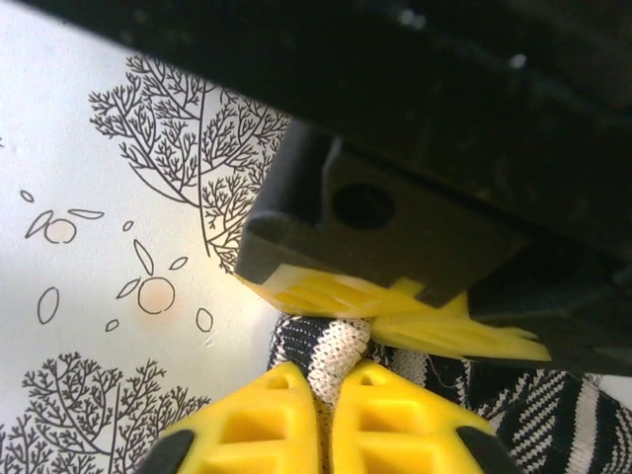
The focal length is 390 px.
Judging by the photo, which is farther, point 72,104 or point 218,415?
point 72,104

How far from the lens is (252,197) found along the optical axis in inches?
4.30

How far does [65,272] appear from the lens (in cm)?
8.7

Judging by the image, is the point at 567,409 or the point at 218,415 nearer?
the point at 218,415

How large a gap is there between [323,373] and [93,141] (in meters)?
0.076

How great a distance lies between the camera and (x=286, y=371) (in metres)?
0.084

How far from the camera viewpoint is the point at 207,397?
0.101 m

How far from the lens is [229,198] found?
0.348 ft

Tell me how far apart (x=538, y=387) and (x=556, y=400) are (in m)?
0.011

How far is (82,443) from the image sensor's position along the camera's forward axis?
0.087 metres

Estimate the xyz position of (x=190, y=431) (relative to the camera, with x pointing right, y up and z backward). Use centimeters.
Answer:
(-2.1, -3.2, -6.3)

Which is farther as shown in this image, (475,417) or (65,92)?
(65,92)

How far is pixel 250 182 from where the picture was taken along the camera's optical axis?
109 mm

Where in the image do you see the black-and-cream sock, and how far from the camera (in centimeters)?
(341, 357), 8.2 centimeters

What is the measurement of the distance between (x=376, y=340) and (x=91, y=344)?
0.067 m

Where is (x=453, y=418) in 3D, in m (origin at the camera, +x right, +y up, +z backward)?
(0.023, -0.031, -0.065)

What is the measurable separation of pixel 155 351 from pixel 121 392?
0.038ft

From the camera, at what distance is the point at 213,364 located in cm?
10.2
